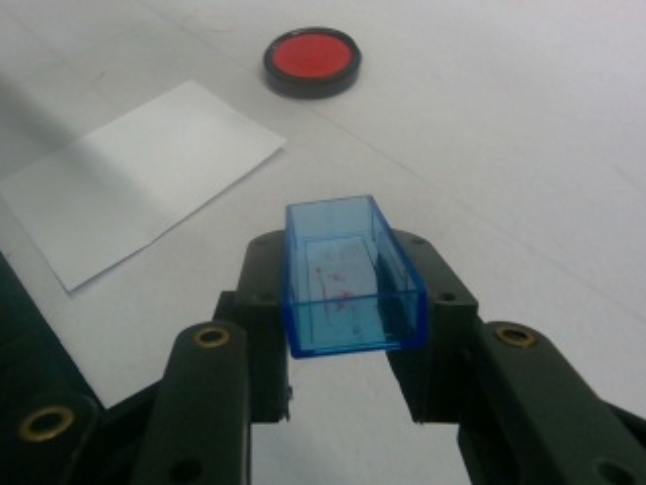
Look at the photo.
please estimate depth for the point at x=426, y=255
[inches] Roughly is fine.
I'd estimate 4 inches.

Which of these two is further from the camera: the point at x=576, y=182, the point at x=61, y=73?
That's the point at x=61, y=73.

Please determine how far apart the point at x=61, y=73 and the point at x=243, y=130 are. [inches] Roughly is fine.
My estimate is 6 inches.

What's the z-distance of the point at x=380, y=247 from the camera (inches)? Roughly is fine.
4 inches or so.

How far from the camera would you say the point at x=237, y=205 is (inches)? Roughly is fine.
Estimated at 10 inches.

